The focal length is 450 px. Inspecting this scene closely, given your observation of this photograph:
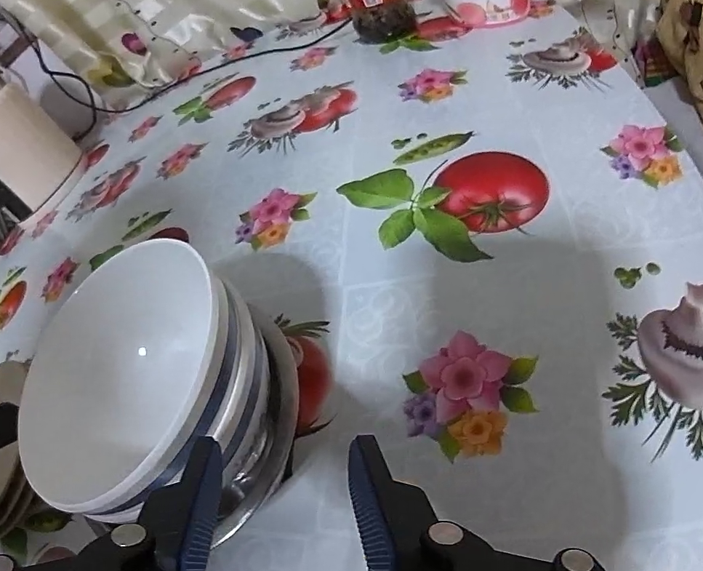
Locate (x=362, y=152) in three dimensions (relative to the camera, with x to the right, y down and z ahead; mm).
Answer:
(9, -93, 304)

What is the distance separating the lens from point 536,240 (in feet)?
0.70

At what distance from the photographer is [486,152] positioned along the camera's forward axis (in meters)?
0.26

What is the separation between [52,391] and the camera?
0.16m

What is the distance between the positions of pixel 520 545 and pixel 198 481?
123mm

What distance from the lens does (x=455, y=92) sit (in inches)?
12.29

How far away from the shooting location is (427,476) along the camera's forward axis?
0.17 meters

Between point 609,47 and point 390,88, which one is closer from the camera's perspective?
point 390,88

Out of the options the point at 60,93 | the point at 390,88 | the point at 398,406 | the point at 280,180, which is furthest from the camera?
the point at 60,93

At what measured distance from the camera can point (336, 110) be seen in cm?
35.3

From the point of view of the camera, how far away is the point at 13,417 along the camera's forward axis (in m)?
0.16

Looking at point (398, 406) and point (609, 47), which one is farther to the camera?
point (609, 47)

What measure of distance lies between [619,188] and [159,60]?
0.61m

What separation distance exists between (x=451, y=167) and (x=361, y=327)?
11.8 cm

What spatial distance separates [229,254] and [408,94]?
188 millimetres

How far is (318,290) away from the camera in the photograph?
0.799ft

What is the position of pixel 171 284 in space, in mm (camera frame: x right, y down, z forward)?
(-70, -1, 165)

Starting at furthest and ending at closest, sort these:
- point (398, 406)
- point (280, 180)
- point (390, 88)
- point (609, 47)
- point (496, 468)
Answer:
point (609, 47) > point (390, 88) > point (280, 180) > point (398, 406) > point (496, 468)

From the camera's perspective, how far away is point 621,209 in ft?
0.67

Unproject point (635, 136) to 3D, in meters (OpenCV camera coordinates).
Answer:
(0.179, -0.095, 0.227)

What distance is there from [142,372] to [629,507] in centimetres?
20.4

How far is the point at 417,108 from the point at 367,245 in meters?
0.13

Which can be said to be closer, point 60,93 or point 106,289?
point 106,289
